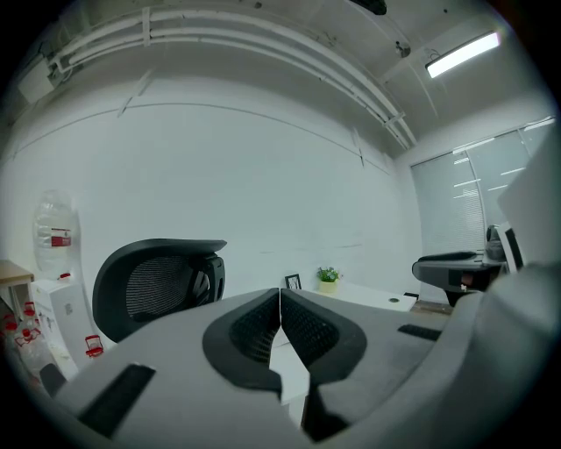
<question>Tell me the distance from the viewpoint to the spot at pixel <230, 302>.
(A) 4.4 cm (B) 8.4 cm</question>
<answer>B</answer>
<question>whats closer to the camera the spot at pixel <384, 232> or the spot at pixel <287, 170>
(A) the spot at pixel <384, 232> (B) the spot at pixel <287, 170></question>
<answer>B</answer>
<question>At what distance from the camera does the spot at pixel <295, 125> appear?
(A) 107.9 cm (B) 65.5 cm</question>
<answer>A</answer>
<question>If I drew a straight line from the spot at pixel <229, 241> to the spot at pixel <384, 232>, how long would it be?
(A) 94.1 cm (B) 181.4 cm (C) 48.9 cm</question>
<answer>B</answer>
